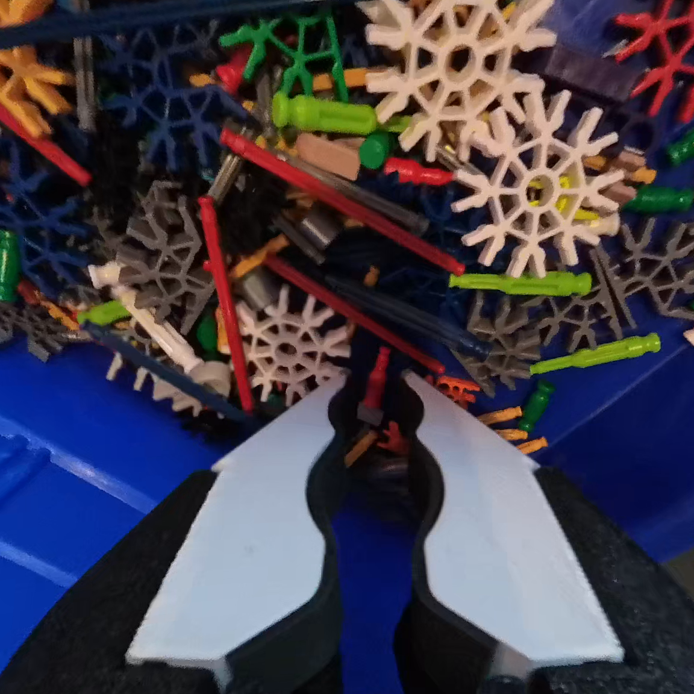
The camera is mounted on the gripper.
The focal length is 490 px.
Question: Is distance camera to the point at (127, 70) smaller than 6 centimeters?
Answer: no

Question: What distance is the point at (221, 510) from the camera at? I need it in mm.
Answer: around 84 millimeters

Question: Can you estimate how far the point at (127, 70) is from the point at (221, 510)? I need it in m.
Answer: around 0.102 meters

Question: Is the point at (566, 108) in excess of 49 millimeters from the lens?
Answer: yes

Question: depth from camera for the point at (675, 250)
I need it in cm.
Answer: around 12.5 centimeters

